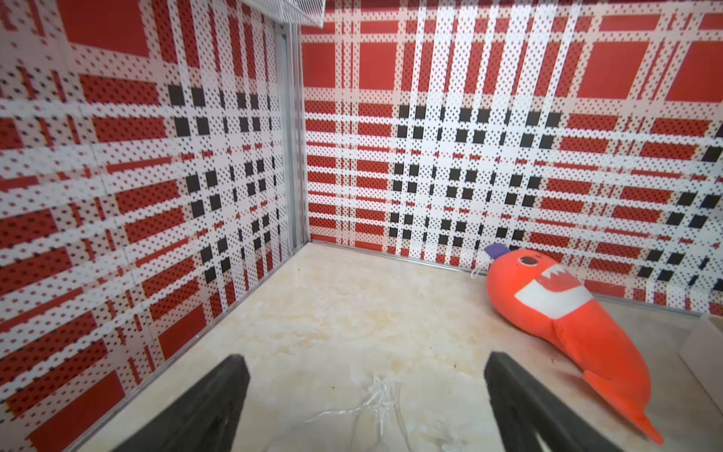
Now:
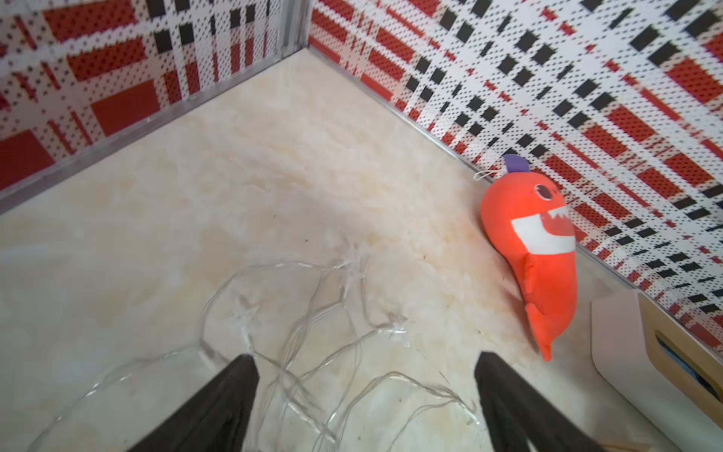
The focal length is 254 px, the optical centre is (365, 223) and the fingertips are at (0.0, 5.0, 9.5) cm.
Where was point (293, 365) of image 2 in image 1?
out of view
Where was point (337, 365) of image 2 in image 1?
out of view
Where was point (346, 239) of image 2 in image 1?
[371, 374]
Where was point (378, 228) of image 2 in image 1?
[399, 353]
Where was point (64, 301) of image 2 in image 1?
out of view
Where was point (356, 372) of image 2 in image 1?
out of view
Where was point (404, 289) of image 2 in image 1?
[444, 407]
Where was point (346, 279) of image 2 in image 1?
[379, 413]
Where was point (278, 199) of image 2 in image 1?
[302, 358]
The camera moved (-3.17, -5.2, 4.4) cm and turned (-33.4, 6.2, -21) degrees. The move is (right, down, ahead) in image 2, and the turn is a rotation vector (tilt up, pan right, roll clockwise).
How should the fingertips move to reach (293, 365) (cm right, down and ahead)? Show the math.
In image 1: out of view, so can't triangulate
Depth ≈ 20.7 cm
Right of the camera ≈ -5.9 cm
Down from the camera ≈ 10.8 cm
From the fingertips = (right, down, depth) − fingertips = (-5.9, 10.8, 20.7) − (0.0, 5.0, 9.5) = (-5.9, 5.8, 11.2) cm
Would the fingertips close on that exact spot? no
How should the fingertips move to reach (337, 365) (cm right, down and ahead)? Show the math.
In image 1: out of view, so can't triangulate
Depth ≈ 22.0 cm
Right of the camera ≈ -2.4 cm
Down from the camera ≈ 11.5 cm
From the fingertips = (right, down, depth) − fingertips = (-2.4, 11.5, 22.0) − (0.0, 5.0, 9.5) = (-2.4, 6.5, 12.5) cm
Would the fingertips close on that exact spot? no
